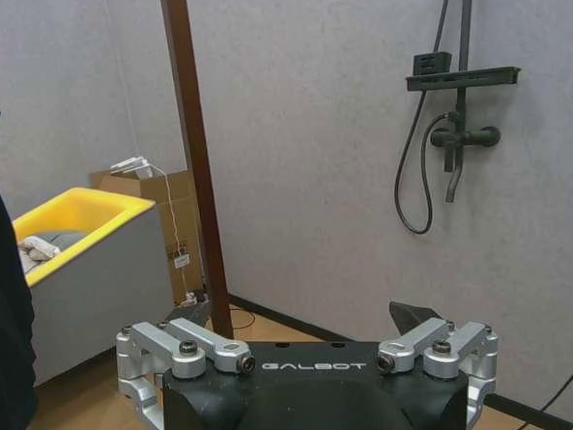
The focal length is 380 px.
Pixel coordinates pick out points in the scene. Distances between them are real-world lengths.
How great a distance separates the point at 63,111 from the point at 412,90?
1.962 meters

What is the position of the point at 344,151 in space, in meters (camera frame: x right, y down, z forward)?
(0.225, -0.248, 1.481)

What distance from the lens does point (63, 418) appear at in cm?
141.9

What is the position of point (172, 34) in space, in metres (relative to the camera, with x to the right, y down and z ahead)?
(-0.202, -0.321, 0.670)

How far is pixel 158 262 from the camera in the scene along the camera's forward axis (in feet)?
5.357

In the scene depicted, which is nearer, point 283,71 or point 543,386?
point 543,386

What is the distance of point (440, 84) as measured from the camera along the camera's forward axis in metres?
1.080

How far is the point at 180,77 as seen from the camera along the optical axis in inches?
27.39

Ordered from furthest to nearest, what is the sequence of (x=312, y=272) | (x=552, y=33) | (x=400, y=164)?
(x=312, y=272) > (x=400, y=164) > (x=552, y=33)

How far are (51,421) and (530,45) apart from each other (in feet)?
6.678

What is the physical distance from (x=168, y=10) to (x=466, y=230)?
108.5 cm

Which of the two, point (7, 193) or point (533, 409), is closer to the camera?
point (533, 409)

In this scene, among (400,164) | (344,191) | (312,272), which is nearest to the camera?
(400,164)

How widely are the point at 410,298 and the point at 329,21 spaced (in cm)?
107.5

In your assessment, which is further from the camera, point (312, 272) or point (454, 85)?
point (312, 272)

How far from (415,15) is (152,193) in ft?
4.929

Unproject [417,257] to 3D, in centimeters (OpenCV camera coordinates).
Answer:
(48.5, 15.8, 139.9)

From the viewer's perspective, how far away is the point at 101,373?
166.0 centimetres

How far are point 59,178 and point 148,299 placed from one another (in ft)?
3.601

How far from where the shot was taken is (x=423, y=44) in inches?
47.22

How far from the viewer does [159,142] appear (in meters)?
2.289

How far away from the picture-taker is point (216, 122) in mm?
1912

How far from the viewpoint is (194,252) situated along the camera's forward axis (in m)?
2.272
